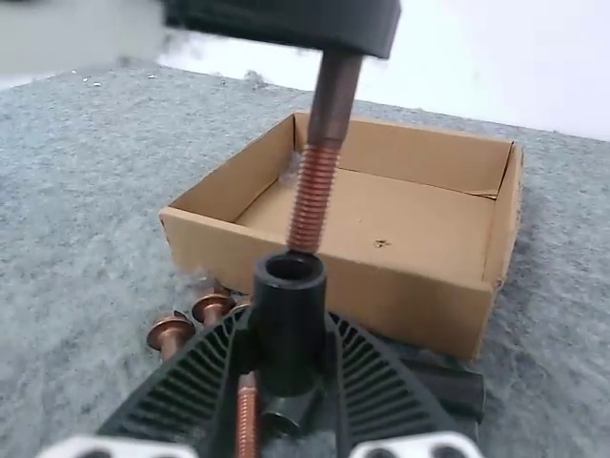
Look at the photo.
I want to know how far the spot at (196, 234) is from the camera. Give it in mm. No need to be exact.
198
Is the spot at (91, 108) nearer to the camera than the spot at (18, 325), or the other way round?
spot at (18, 325)
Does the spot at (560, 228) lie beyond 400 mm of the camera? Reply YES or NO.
NO
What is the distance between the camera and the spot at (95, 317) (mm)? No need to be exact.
207
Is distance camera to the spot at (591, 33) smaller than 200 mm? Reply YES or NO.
NO
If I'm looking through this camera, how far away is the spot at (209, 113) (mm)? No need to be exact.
438
